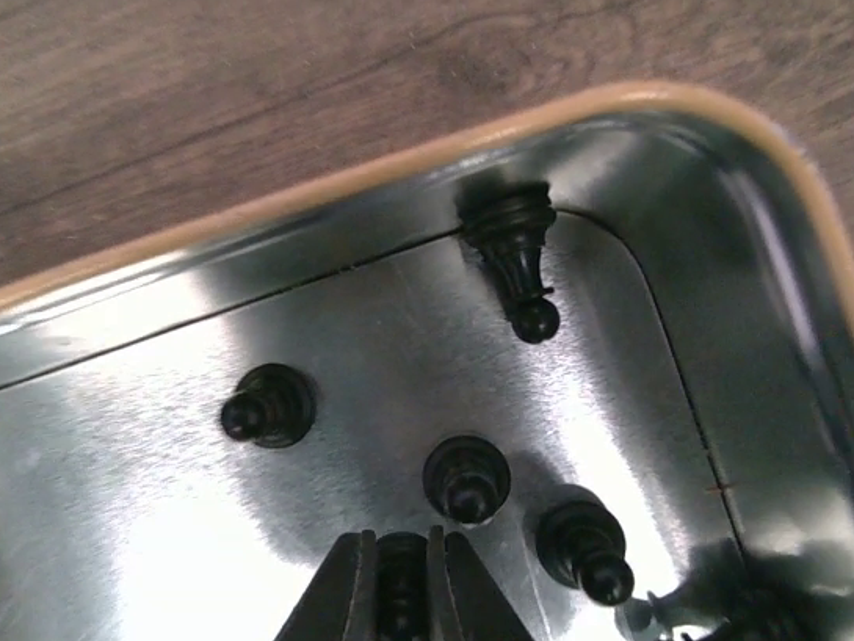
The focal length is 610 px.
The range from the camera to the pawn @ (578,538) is 10 centimetres.
